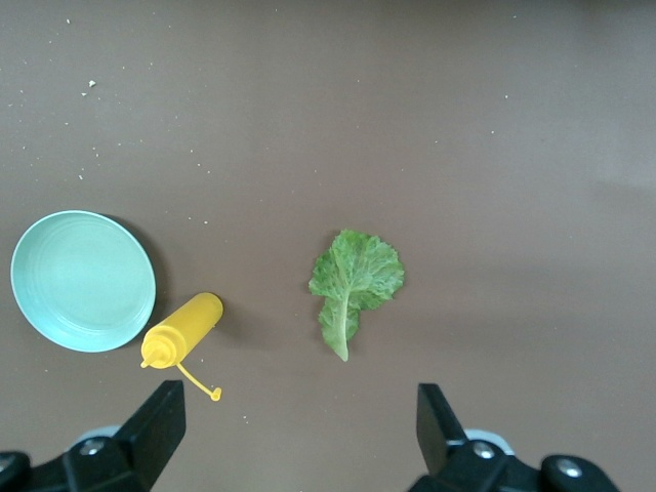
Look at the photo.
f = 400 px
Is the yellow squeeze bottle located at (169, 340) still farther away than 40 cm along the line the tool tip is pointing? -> no
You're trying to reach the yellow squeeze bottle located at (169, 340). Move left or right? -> left
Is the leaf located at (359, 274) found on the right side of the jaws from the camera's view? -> yes
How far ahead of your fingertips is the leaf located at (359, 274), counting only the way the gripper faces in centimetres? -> 36.1 cm
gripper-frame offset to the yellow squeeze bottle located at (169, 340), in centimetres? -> left by 15.4 cm; down by 6.5 cm; forward by 24.1 cm
